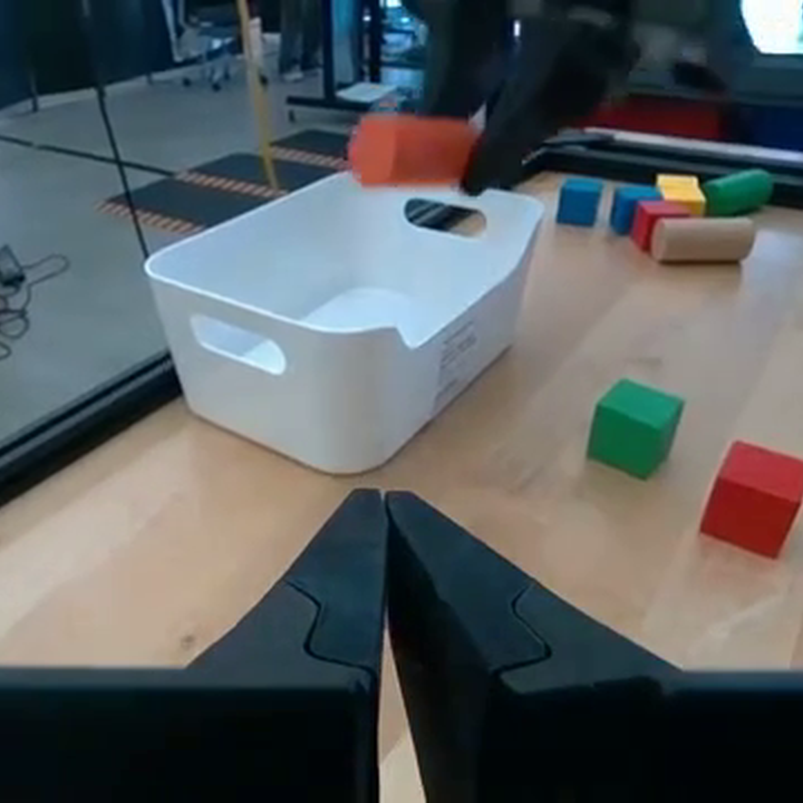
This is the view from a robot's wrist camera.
In 'from the camera, the green cube seen at <636, 411> is on the ___ of the red cube seen at <761, 482>', which option is correct, left or right? -> left
Suppose the red cube seen at <761, 482> gets packed so it sits right over the green cube seen at <636, 411>. In the photo, does the red cube seen at <761, 482> move left or right? -> left
